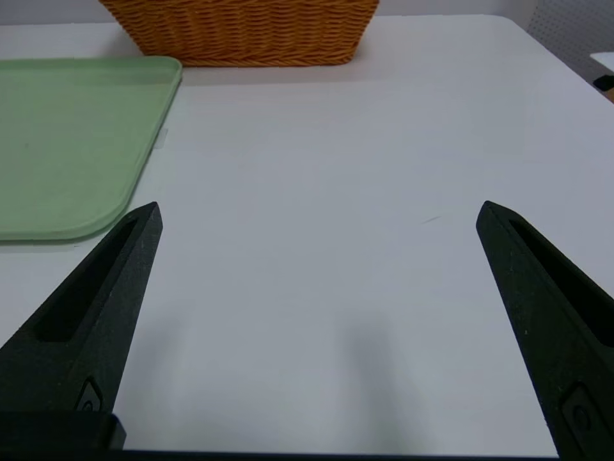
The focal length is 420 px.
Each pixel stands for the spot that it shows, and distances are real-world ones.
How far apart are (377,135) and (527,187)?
0.116m

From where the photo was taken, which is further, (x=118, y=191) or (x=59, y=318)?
(x=118, y=191)

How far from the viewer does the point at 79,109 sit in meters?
0.357

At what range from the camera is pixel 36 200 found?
0.263 m

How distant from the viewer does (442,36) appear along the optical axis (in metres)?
0.549

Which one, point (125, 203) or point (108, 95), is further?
point (108, 95)

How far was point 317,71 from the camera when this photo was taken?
0.450 m

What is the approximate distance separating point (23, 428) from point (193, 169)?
9.95 inches

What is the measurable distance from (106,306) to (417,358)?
148 mm

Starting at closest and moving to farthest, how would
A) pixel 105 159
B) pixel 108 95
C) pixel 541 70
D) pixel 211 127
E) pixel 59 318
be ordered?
pixel 59 318, pixel 105 159, pixel 211 127, pixel 108 95, pixel 541 70

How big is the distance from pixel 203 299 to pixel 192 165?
126 mm

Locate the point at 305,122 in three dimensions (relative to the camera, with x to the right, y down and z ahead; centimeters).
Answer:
(-0.2, -9.2, 35.7)

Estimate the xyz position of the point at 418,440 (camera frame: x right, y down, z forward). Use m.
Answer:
(0.044, 0.083, 0.166)

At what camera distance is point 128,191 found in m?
0.271

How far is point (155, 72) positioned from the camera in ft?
1.378

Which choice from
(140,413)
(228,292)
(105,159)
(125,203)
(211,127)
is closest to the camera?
(140,413)

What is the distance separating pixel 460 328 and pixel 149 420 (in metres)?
0.148

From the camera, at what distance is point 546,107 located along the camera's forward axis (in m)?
0.393

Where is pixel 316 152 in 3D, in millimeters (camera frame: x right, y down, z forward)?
(7, -59, 319)

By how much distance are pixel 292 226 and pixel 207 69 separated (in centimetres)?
27.7

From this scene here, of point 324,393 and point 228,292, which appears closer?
point 324,393

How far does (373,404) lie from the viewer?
176mm

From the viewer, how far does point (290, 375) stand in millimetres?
183
